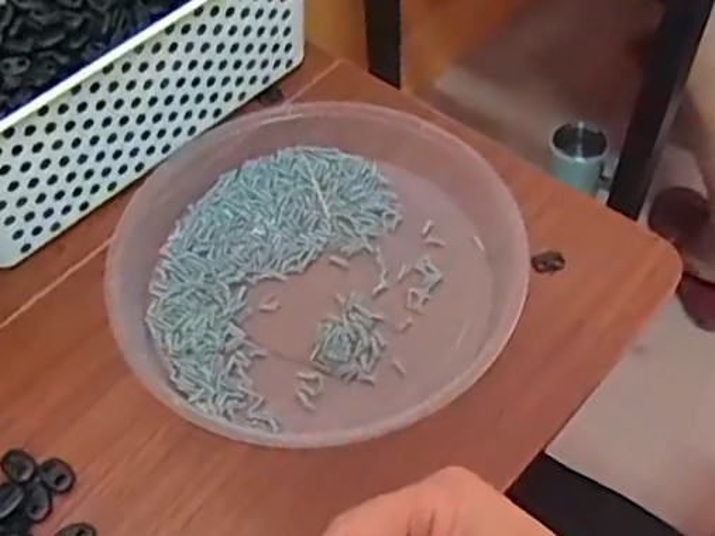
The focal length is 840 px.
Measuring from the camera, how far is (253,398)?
0.460 meters

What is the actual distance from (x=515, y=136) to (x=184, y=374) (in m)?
0.895

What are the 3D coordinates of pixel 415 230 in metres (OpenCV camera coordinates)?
(0.036, -0.023, 0.527)

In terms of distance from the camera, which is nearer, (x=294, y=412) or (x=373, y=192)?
(x=294, y=412)

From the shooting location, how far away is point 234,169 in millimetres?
555

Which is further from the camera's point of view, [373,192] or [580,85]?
[580,85]

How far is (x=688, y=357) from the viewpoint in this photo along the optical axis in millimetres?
1092

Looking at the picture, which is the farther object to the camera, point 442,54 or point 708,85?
point 442,54

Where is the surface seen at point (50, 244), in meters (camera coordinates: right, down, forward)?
(-0.198, -0.015, 0.535)

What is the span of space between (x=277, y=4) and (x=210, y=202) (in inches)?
5.41

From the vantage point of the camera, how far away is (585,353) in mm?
476

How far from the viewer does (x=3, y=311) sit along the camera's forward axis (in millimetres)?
514

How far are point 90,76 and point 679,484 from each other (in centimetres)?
88.1

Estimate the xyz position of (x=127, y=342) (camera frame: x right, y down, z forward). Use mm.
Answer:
(-127, 41, 461)

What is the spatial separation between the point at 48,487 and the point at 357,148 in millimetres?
278

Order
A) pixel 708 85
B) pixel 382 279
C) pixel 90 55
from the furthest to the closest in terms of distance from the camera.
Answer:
pixel 708 85 > pixel 90 55 > pixel 382 279

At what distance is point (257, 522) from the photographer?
17.18 inches

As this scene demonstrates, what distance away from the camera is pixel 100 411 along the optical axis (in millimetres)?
467

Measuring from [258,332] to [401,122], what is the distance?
163 millimetres

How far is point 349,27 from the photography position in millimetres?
1034

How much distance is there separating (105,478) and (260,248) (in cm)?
16.4

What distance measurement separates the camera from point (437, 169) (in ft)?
1.780

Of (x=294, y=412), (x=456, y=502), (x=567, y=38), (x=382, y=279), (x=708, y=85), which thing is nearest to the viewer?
(x=456, y=502)
